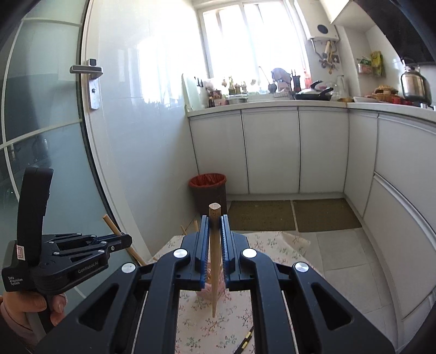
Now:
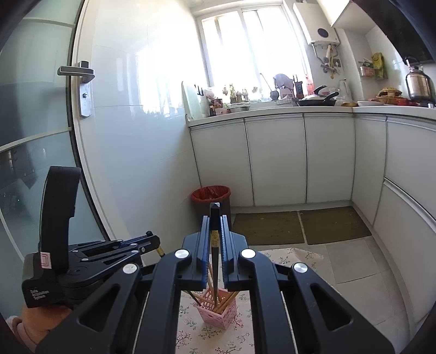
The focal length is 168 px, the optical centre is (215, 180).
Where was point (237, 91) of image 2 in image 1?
[236, 83]
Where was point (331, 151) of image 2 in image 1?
[324, 144]
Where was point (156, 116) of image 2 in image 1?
[156, 106]
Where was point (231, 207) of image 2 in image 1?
[227, 194]
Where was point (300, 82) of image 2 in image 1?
[298, 76]
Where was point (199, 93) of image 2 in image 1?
[198, 85]
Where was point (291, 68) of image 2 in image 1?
[289, 62]
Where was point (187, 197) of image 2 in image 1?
[185, 183]
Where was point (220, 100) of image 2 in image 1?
[219, 91]
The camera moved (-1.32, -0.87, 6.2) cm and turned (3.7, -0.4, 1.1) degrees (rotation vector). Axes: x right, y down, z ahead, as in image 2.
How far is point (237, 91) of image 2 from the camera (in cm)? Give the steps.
In image 1: (236, 83)
Lens distortion: too large to triangulate
Estimated depth ≈ 154.4 cm
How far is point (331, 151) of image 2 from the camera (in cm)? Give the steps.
In image 1: (324, 144)
Lens distortion: too large to triangulate
Estimated depth ≈ 93.7 cm
